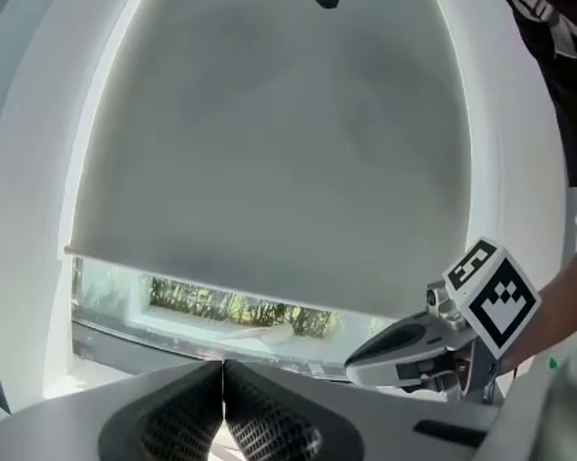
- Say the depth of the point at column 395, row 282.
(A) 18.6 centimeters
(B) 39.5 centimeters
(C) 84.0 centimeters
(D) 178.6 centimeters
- (B)
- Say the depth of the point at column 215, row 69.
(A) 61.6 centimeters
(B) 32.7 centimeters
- (B)
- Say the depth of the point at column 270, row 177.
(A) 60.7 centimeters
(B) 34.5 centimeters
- (B)
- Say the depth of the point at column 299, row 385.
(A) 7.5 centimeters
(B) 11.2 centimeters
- (A)
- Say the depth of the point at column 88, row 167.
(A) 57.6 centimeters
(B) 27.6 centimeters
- (B)
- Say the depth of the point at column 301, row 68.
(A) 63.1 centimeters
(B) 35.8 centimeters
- (B)
